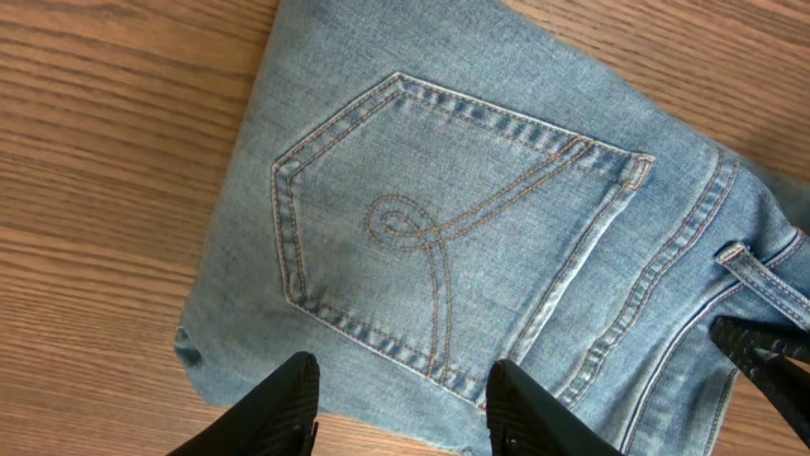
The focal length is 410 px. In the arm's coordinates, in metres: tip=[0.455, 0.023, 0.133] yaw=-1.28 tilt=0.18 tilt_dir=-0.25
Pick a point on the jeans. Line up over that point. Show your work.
Jeans: pixel (476, 215)
Going straight down, the gripper lands at: (381, 212)
Error right in the image ≈ 0.042 m
Error up in the image ≈ 0.009 m
Image right, in the arm's axes = (cos(yaw), sin(yaw)) = (cos(-1.28), sin(-1.28)) = (0.287, -0.958)
Image up, in the arm's axes = (-sin(yaw), cos(yaw)) = (0.958, 0.287)
Move = error right * image right + error up * image up = 0.042 * (0.287, -0.958) + 0.009 * (0.958, 0.287) = (0.021, -0.038) m
New position = tip + move = (0.455, 0.023) + (0.021, -0.038) = (0.476, -0.015) m
Distance to move = sqrt(0.021^2 + (-0.038)^2) = 0.043 m
Lined up already (within 0.02 m)? 0.043 >= 0.02, so no
